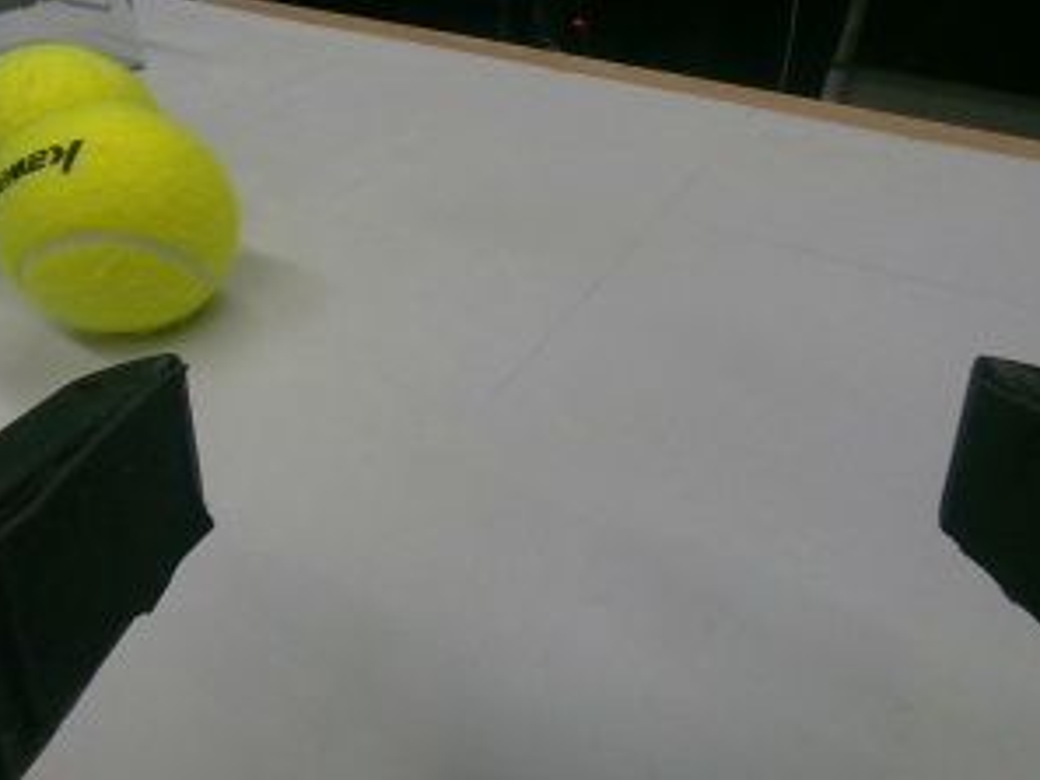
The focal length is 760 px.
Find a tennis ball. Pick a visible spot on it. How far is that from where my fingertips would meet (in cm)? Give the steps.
Where the fingertips would meet: at (566, 404), depth ≈ 11.2 cm
Tennis ball: at (113, 211), depth ≈ 19.4 cm
Forward = object depth − fingertip depth = 19.4 − 11.2 = 8.2 cm
Right of the fingertips ≈ -10.9 cm
Down from the fingertips ≈ -4.4 cm
Total distance = √(forward² + right² + down²) = √(8.2² + (-10.9)² + (-4.4)²) = 14.3 cm
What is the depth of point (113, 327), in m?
0.214
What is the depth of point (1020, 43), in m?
1.354
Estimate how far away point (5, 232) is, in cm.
19.7
